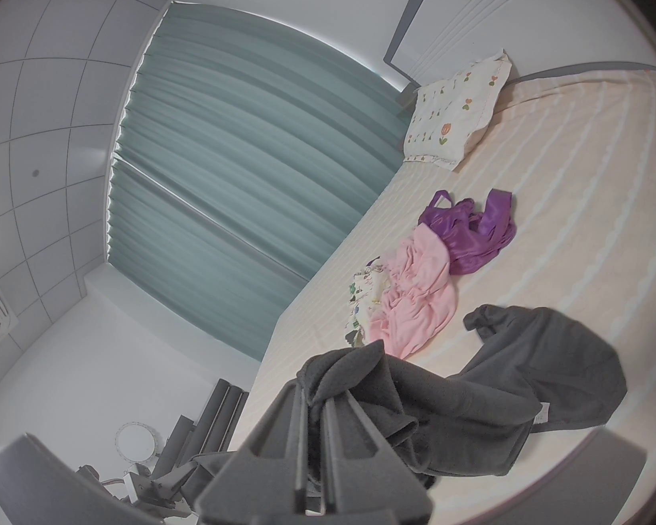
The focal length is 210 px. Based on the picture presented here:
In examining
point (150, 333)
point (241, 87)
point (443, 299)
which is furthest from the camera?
point (150, 333)

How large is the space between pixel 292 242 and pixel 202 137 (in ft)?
3.952

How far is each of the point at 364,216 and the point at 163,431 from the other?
3025mm

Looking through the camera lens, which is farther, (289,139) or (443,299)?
(289,139)

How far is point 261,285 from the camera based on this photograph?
80.66 inches

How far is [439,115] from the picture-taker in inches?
26.27

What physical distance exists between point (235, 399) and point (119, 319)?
6.195ft

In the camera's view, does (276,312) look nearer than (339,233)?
No

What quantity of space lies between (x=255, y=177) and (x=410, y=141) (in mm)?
1172

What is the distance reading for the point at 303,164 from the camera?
1498 millimetres

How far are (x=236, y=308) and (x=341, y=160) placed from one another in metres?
1.909

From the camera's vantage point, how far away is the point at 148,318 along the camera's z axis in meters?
2.078

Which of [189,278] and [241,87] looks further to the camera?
[189,278]

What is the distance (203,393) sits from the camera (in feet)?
6.572

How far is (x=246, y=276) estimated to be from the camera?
200.4 centimetres

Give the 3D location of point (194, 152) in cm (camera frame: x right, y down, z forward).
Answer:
(-112.2, -96.2, 144.7)

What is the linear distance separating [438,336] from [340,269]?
2.504 ft

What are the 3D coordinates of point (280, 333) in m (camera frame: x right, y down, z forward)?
(-0.334, 0.506, 1.400)

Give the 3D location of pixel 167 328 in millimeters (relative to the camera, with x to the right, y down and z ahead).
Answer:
(-2105, 866, 2162)

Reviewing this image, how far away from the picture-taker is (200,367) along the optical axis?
214.9 centimetres

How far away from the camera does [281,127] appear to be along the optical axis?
1.368 meters

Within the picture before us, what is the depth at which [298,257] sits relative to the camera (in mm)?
1867

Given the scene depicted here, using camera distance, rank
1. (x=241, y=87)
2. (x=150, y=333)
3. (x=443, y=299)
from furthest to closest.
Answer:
(x=150, y=333) > (x=241, y=87) > (x=443, y=299)
